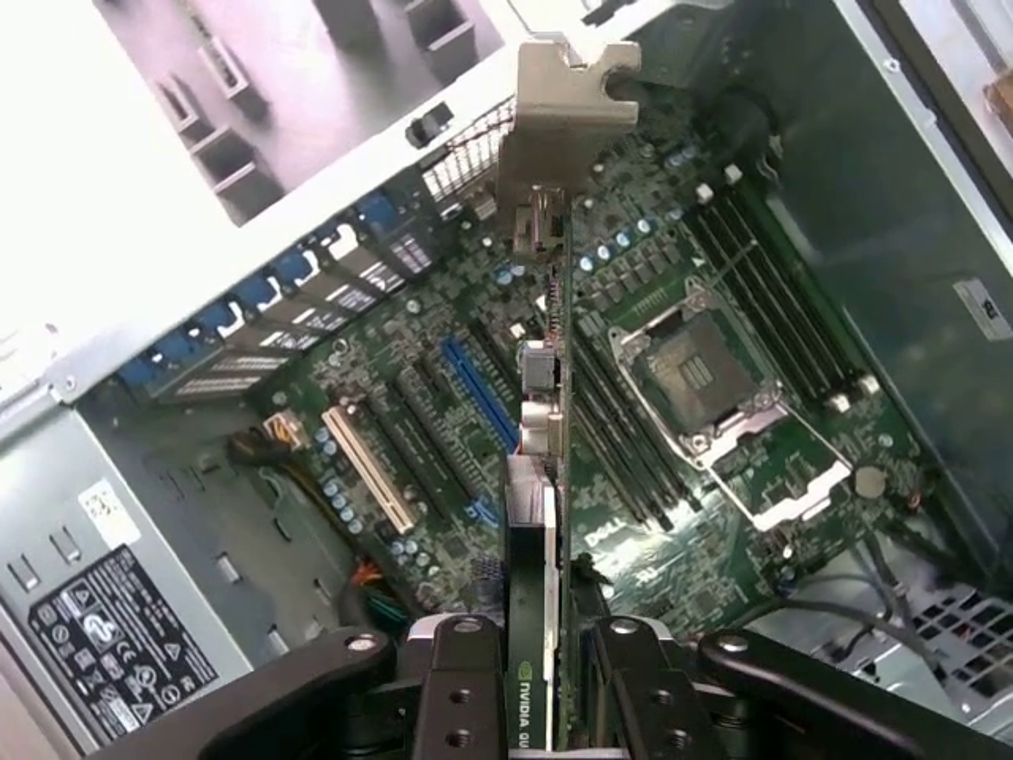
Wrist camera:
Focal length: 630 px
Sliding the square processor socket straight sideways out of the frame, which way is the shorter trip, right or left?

right

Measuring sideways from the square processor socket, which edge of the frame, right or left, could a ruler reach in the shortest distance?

right

